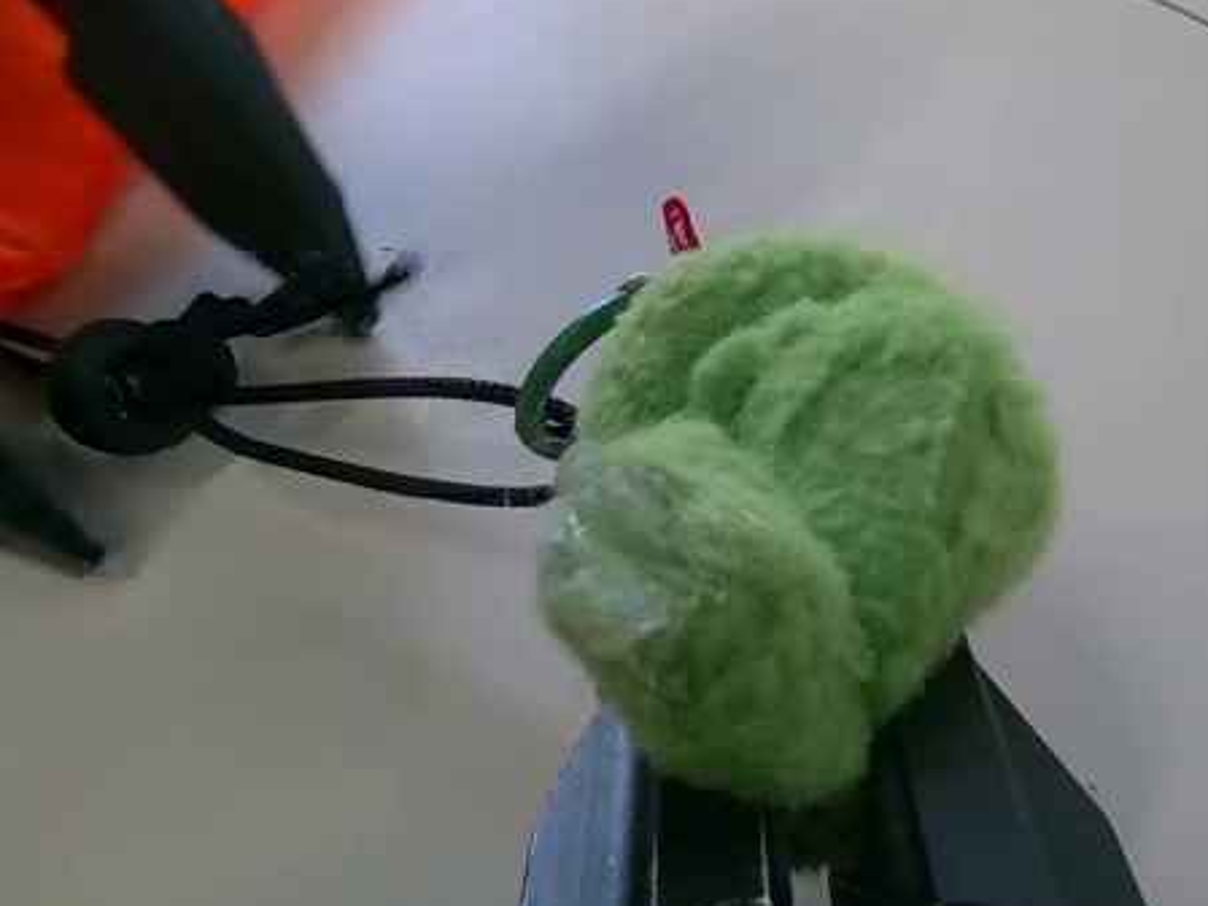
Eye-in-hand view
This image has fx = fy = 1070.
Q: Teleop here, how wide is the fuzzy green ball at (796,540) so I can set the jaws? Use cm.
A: About 3.2 centimetres.
